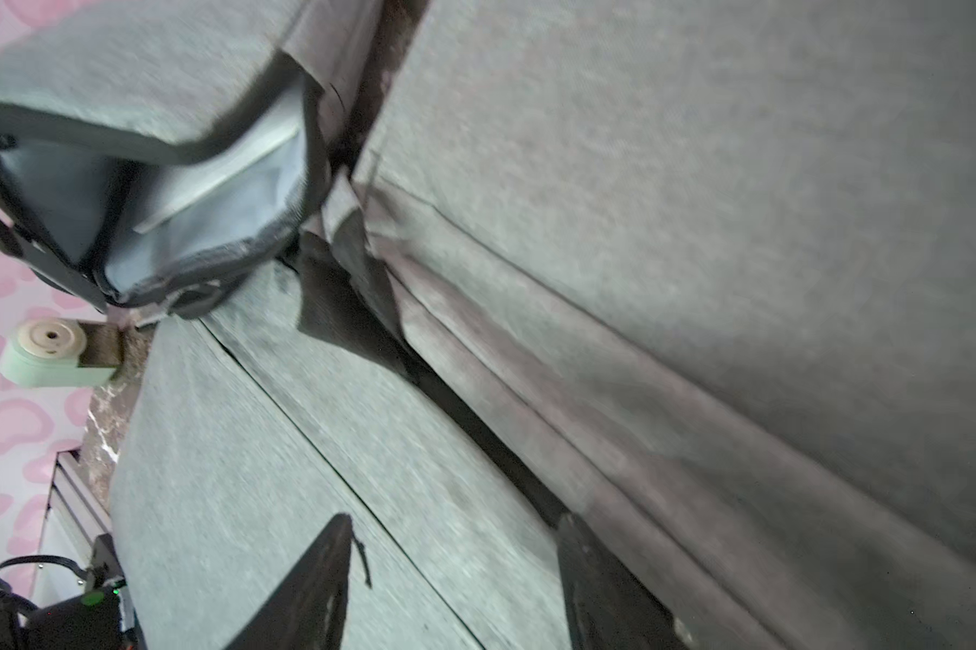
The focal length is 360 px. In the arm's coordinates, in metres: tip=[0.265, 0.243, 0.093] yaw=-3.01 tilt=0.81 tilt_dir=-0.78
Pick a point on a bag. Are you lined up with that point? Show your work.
Bag: pixel (142, 131)
Going straight down, the gripper lands at: (521, 491)
Gap right in the image ≈ -0.120 m
Gap up in the image ≈ 0.127 m
Image right, in the arm's axes = (cos(yaw), sin(yaw)) = (cos(-3.01), sin(-3.01)) = (-0.991, -0.131)
Image up, in the arm's axes = (-sin(yaw), cos(yaw)) = (0.131, -0.991)
Move = gap right × image right + gap up × image up = -0.120 × (-0.991, -0.131) + 0.127 × (0.131, -0.991) = (0.136, -0.110) m
Goal = tip + move = (0.265, 0.243) + (0.136, -0.110) = (0.401, 0.133) m
Length of the move = √(0.136² + (-0.110)²) = 0.175 m
Lined up (within 0.02 m)? 0.175 ≥ 0.02, so no
